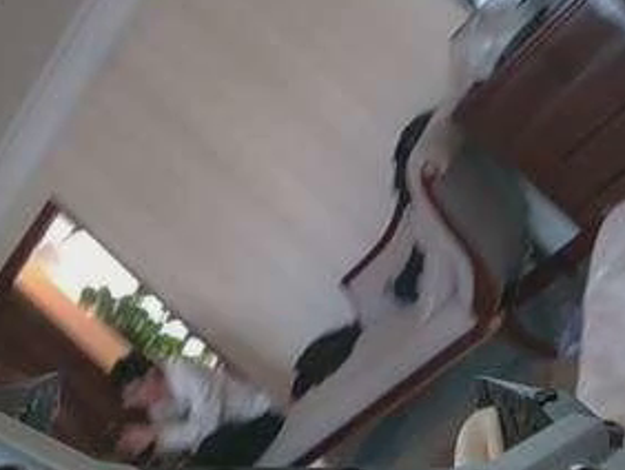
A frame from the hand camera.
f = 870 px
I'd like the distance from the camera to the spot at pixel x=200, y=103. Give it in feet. approximately 14.0 feet
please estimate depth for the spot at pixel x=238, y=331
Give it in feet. approximately 15.9 feet
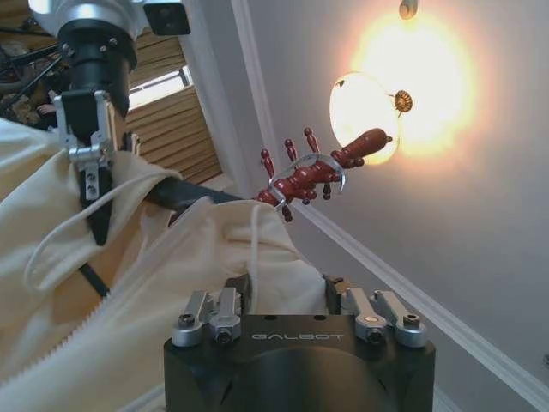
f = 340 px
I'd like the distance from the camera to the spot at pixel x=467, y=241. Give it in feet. approximately 7.3 feet
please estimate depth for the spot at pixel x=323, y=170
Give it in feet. approximately 3.7 feet
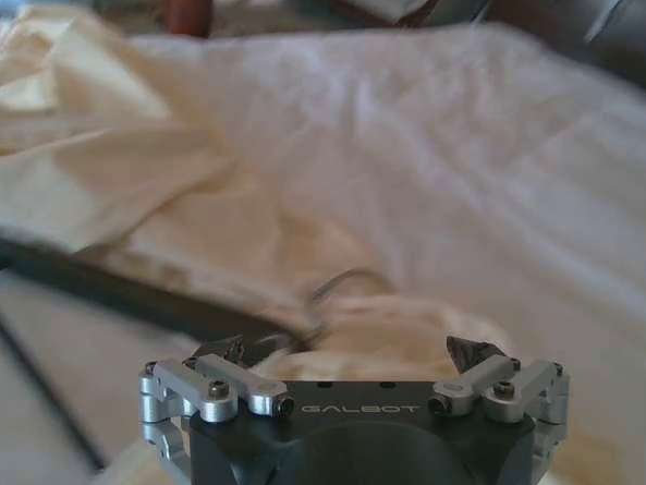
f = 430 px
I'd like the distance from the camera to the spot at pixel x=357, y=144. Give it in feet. approximately 1.9 feet
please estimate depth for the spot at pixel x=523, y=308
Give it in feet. approximately 1.3 feet
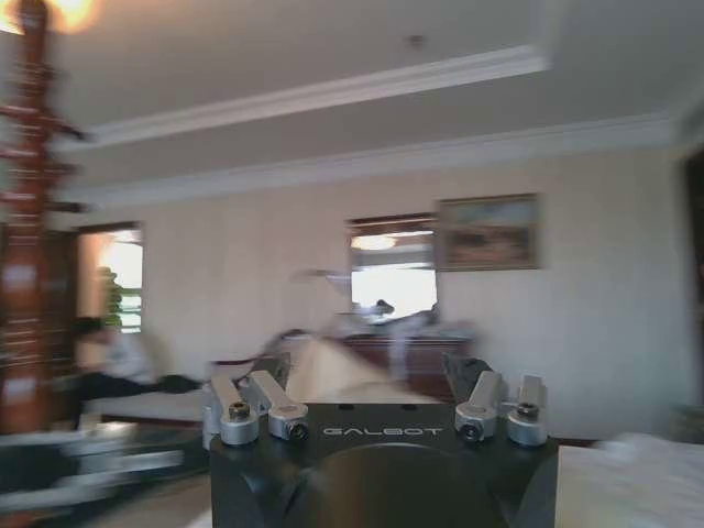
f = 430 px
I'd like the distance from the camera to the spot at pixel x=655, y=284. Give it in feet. approximately 10.4 feet
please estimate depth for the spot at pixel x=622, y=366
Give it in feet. approximately 10.4 feet
